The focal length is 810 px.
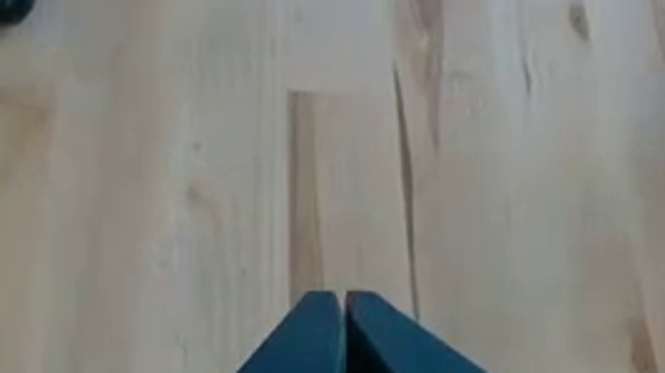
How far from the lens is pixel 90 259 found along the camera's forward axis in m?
0.275

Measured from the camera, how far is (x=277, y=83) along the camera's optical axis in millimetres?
319

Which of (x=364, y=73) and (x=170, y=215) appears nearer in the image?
(x=170, y=215)

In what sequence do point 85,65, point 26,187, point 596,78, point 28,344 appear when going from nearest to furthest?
point 28,344
point 26,187
point 85,65
point 596,78

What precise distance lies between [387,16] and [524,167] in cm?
8.5

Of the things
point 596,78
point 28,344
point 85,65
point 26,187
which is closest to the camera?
point 28,344

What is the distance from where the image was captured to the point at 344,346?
0.291 ft

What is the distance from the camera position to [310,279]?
0.286m

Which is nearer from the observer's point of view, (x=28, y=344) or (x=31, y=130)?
(x=28, y=344)

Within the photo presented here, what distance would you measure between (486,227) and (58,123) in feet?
0.537

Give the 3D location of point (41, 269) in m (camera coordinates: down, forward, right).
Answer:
(0.028, 0.271, -0.100)

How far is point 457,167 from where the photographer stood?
1.037ft

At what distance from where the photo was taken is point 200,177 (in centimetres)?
29.6

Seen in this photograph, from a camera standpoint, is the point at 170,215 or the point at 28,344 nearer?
the point at 28,344

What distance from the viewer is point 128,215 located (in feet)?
0.934

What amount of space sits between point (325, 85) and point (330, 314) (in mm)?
232

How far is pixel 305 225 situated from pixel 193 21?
0.098 m

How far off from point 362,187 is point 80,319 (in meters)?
0.112

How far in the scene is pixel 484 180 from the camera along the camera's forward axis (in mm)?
316

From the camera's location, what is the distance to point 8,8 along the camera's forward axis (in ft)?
0.983

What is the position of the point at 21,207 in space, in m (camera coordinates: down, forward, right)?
(0.007, 0.279, -0.110)

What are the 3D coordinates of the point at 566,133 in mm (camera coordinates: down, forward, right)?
(-21, 331, 93)

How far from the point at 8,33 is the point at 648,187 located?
257 mm
